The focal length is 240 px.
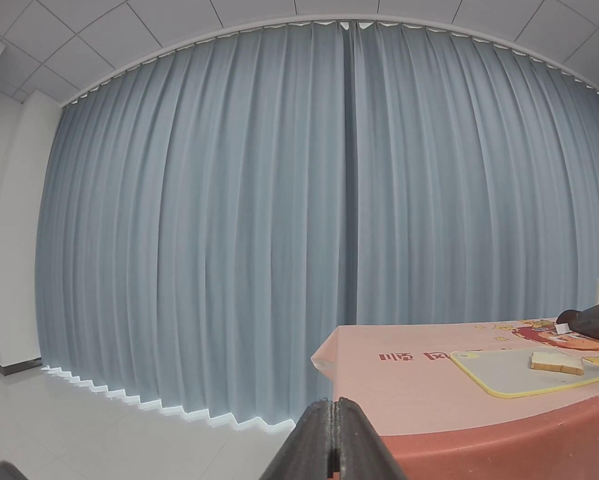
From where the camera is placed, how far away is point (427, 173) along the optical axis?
124.1cm

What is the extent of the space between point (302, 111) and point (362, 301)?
3.891 ft

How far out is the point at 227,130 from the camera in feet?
4.944

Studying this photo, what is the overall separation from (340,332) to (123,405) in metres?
1.777

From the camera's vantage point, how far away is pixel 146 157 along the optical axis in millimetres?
1602

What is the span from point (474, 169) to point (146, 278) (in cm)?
217.4

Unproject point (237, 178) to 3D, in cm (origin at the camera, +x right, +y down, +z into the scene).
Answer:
(-36.4, -36.6, 140.3)

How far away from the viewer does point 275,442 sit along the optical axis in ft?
3.374

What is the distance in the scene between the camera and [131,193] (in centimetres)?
155.7

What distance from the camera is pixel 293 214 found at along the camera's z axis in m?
1.336

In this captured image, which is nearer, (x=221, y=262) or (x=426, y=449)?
(x=426, y=449)

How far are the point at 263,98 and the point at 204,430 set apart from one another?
211.0 centimetres

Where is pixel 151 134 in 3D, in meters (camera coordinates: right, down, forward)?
(-1.121, -0.823, 1.633)

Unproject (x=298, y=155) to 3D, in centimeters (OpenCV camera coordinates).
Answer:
(-1.2, -49.0, 138.1)

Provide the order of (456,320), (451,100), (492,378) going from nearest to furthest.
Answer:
1. (492,378)
2. (456,320)
3. (451,100)

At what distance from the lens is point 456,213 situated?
1.197m

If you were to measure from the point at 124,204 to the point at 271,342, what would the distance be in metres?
1.434

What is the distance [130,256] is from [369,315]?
159.1cm

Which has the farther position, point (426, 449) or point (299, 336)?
point (299, 336)

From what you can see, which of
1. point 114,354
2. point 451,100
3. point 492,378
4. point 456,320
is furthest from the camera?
point 114,354

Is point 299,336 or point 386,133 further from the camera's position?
point 386,133

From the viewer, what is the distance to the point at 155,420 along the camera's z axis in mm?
1147

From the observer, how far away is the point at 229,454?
3.014ft
